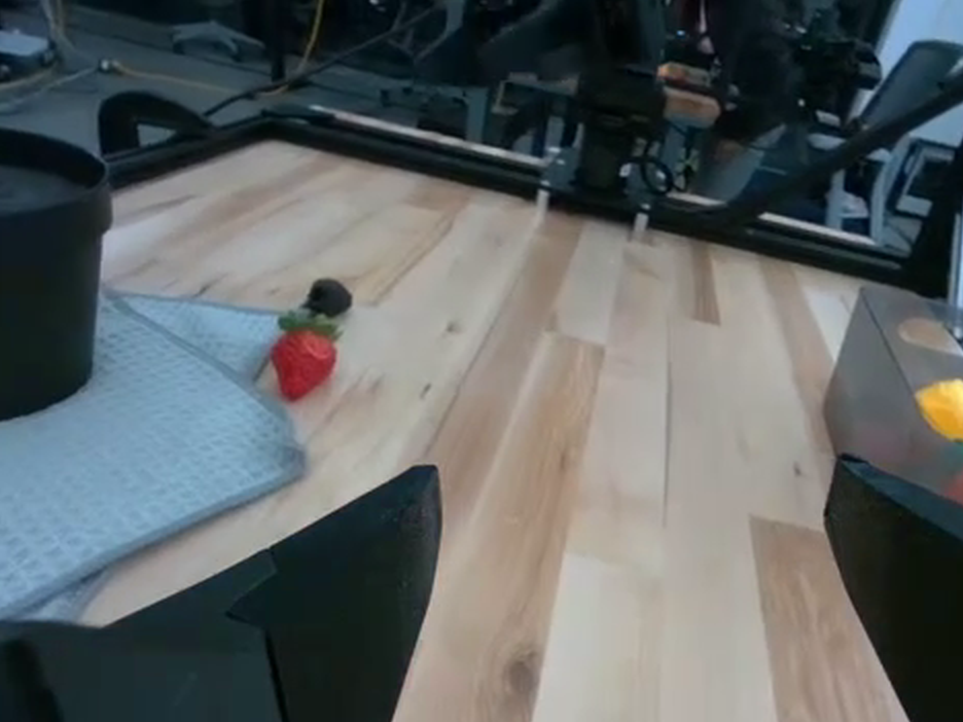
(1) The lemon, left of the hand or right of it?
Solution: right
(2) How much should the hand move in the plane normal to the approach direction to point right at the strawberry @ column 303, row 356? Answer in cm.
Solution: left: 15.2, down: 5.6
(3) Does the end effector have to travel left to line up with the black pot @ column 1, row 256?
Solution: Yes.
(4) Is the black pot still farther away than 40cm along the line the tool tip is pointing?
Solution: No.
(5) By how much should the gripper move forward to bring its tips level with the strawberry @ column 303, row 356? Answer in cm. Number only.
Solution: 23.7
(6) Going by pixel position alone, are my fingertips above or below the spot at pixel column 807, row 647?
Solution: Above.
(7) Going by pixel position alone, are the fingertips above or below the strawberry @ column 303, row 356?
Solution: Below.
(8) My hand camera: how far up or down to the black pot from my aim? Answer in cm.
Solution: up: 1.2
